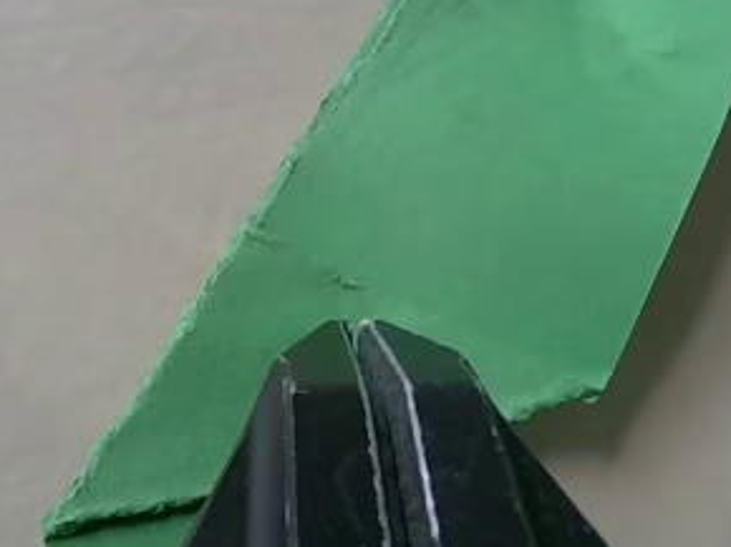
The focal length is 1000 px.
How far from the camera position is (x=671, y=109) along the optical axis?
0.128 meters

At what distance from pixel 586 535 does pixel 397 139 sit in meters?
0.063

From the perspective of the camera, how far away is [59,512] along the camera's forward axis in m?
0.093

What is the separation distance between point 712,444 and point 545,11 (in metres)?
0.060

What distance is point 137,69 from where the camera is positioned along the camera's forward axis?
123 millimetres

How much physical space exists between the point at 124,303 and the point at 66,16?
0.138 ft

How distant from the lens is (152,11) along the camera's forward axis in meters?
0.128

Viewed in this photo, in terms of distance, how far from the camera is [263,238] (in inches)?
4.43

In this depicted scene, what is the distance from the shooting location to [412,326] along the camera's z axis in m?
0.109

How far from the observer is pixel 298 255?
111 mm

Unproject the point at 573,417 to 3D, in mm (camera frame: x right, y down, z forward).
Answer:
(22, 16, 110)

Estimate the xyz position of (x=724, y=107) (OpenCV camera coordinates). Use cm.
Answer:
(4.5, -2.1, 12.8)

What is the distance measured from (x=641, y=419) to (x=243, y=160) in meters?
0.054

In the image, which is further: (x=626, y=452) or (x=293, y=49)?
(x=293, y=49)

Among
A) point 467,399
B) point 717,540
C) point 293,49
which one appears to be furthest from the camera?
point 293,49

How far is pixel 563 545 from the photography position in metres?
0.068

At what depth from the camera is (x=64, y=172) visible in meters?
0.113

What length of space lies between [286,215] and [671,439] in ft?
0.161

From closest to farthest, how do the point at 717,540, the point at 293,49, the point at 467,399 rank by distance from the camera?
1. the point at 467,399
2. the point at 717,540
3. the point at 293,49

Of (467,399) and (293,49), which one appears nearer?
(467,399)

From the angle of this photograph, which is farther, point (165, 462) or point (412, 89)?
point (412, 89)

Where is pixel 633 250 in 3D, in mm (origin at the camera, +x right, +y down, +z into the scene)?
(31, -3, 117)
